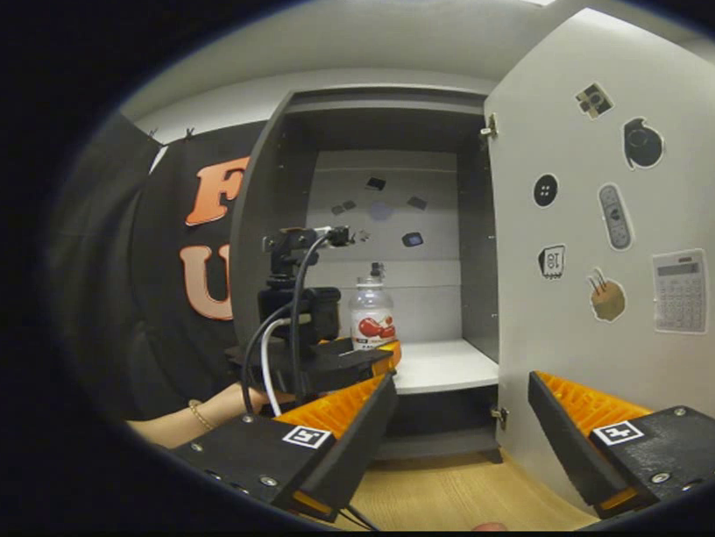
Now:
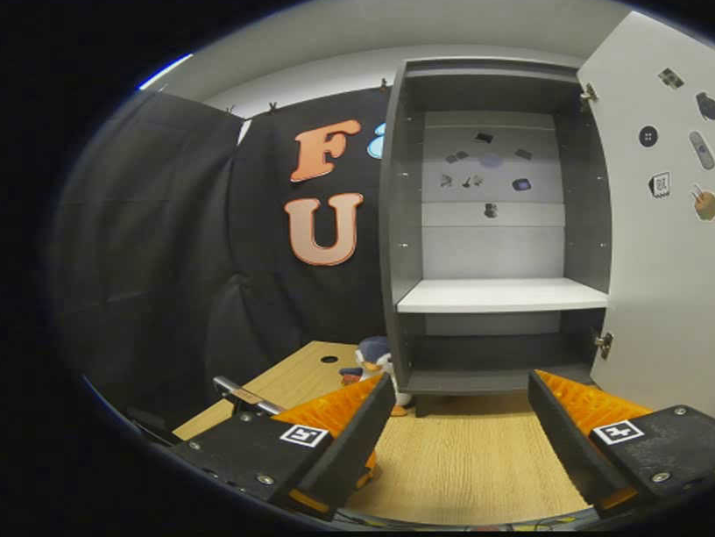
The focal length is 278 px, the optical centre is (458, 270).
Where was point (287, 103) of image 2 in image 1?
[202, 131]
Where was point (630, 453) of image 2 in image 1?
on the gripper
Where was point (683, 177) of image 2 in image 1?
[581, 256]
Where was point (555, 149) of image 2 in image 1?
[454, 196]
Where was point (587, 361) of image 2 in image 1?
[491, 428]
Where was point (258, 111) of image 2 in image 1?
[176, 137]
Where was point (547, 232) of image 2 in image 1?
[440, 292]
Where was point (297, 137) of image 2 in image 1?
[199, 172]
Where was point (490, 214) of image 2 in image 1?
[376, 274]
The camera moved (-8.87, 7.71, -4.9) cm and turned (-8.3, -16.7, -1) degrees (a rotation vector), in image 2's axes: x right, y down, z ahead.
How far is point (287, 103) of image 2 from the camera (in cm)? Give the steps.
Match in image 1: (202, 131)
Lens distortion: too large to triangulate
Depth ≈ 83.3 cm
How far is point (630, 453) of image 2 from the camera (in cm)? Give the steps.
Match in image 1: it moves with the camera, so can't triangulate
Depth ≈ 5.1 cm
